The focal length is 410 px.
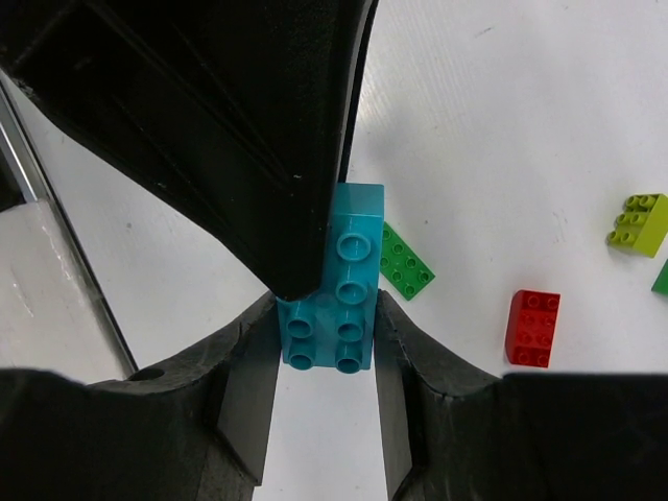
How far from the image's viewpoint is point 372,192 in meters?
0.133

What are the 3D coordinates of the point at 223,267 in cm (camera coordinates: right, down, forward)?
(-10.1, 1.7, 35.0)

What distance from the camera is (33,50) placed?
6.8 cm

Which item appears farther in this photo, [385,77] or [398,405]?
[385,77]

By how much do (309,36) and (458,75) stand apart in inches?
11.75

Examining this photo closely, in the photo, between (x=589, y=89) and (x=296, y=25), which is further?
(x=589, y=89)

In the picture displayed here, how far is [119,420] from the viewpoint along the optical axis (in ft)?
0.155

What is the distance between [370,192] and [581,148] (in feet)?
0.950

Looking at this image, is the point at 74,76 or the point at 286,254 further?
the point at 286,254

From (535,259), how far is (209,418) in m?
0.338

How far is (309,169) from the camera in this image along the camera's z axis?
90mm

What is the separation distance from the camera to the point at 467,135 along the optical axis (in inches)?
13.37

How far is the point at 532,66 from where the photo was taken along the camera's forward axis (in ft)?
1.097

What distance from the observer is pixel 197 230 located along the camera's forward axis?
34.7 centimetres

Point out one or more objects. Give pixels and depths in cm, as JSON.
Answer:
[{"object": "yellow-green lego", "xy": [639, 222], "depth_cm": 31.9}, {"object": "blue lego", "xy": [344, 282], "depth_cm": 12.5}]

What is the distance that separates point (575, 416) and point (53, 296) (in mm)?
415

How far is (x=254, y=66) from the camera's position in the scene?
3.09 inches

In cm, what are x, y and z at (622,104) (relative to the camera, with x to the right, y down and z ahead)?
(23.3, -11.9, 33.7)
